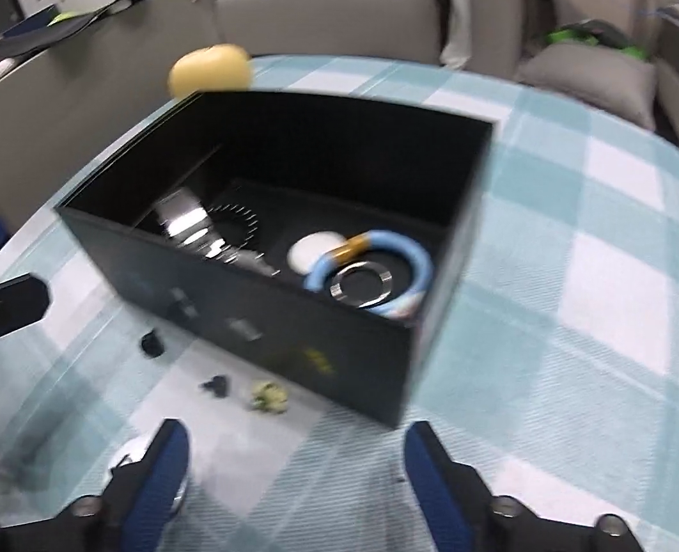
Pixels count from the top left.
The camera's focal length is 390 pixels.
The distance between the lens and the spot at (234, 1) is 126.9 cm.
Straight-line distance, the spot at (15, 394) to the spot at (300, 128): 22.7 cm.
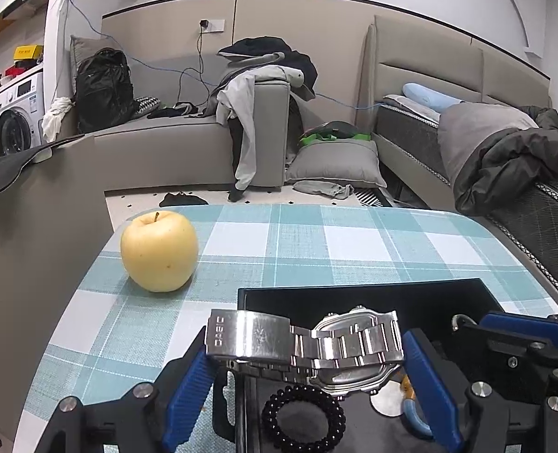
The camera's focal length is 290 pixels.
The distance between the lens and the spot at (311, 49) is 158.9 cm.
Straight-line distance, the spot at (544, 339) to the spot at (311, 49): 193.4 cm.
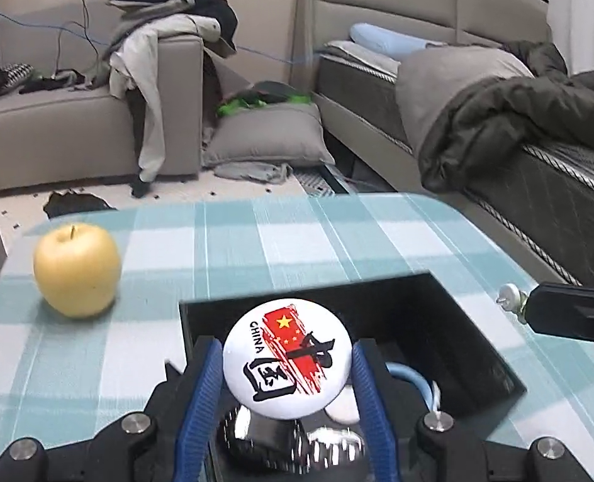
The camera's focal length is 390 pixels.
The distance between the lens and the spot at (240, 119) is 148.4 cm.
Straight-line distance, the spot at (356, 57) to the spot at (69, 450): 153.5 cm.
